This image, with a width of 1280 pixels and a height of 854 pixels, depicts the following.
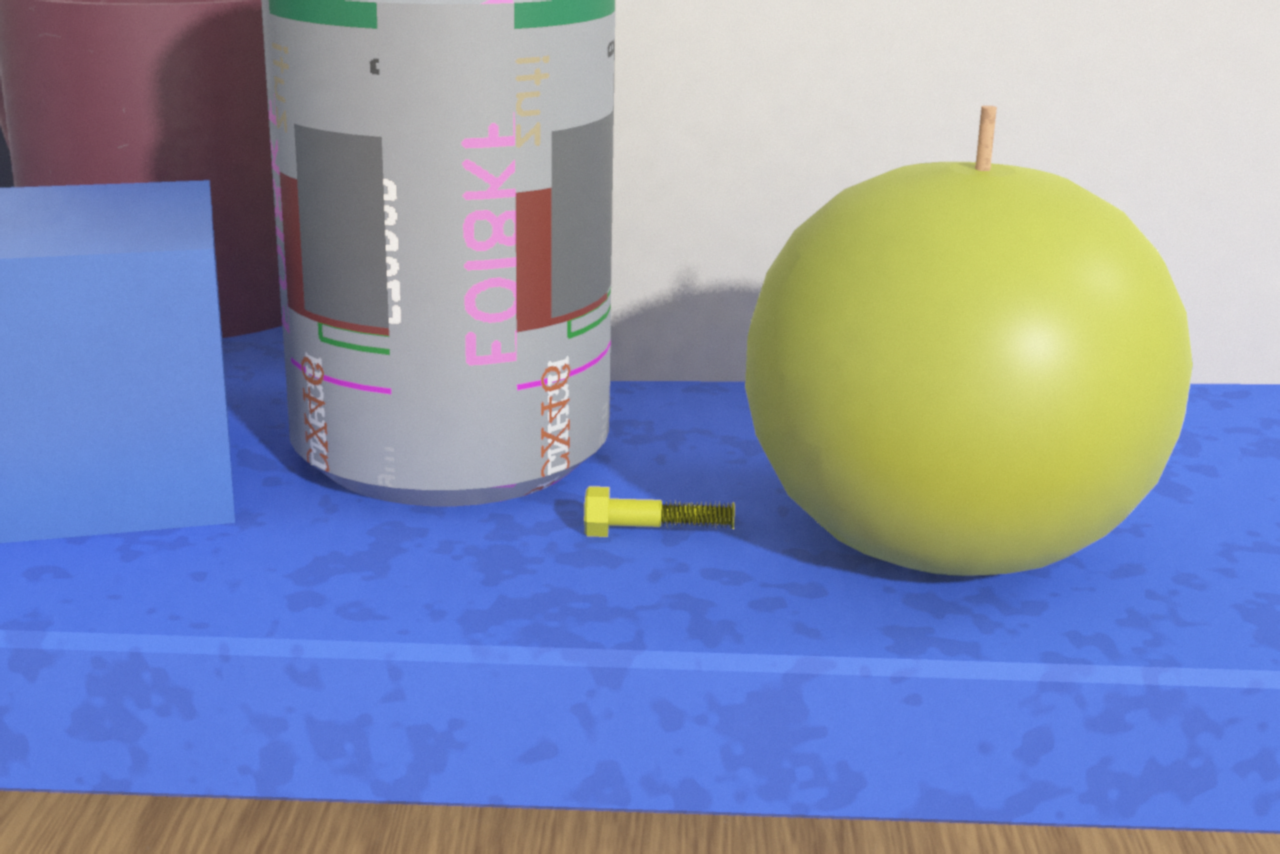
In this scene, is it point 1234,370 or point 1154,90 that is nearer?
point 1154,90

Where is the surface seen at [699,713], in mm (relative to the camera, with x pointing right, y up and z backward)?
(9, -45, -252)

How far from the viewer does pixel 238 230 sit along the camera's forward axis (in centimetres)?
37.9

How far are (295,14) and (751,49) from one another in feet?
0.351

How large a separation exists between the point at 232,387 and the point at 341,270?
86 millimetres

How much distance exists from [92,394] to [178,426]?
0.60 inches

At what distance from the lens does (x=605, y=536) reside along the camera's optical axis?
11.34 inches

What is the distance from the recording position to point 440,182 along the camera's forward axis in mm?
270

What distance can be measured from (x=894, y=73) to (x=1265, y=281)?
99mm

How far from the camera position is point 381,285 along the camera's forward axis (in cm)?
27.8

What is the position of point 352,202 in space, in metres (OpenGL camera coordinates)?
(-0.049, 0.038, -0.274)

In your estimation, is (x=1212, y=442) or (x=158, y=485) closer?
(x=158, y=485)

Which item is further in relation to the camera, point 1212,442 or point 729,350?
point 729,350

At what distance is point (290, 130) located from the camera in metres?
0.278

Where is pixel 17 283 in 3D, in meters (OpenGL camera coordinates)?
(-0.103, 0.024, -0.265)

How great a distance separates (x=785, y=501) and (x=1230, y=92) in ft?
0.452

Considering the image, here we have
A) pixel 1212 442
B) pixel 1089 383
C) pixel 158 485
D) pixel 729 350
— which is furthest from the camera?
pixel 729 350

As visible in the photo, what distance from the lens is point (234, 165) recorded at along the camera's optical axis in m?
0.373

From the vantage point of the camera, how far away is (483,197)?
0.272 meters

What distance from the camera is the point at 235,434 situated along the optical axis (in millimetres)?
329

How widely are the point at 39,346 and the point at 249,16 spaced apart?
12.4 cm

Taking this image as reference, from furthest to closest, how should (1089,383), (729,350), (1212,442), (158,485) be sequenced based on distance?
(729,350)
(1212,442)
(158,485)
(1089,383)

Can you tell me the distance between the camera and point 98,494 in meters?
0.282
